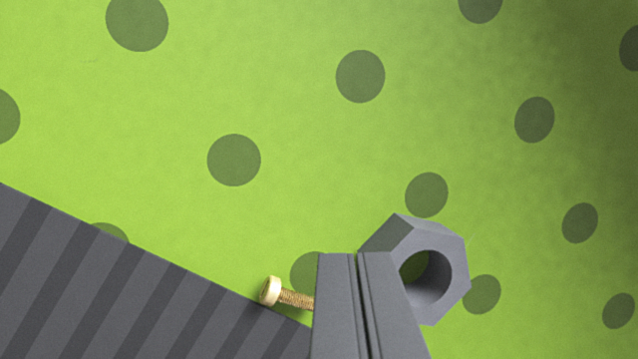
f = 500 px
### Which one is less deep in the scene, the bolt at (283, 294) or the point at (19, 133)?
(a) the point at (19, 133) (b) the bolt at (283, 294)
(a) the point at (19, 133)

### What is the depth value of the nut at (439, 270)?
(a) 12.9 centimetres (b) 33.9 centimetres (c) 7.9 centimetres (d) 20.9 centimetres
(d) 20.9 centimetres

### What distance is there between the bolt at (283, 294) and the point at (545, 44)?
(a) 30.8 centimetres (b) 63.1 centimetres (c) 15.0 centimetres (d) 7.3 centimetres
(c) 15.0 centimetres

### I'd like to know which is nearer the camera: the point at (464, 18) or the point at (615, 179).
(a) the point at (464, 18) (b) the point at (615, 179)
(a) the point at (464, 18)

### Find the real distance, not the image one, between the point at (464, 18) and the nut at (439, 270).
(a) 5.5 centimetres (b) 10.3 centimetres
(b) 10.3 centimetres

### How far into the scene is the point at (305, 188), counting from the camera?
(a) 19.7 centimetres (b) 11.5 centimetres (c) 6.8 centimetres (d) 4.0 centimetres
(a) 19.7 centimetres

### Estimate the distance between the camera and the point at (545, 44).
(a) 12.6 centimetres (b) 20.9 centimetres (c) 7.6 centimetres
(b) 20.9 centimetres

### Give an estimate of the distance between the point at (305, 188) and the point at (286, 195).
0.8 centimetres

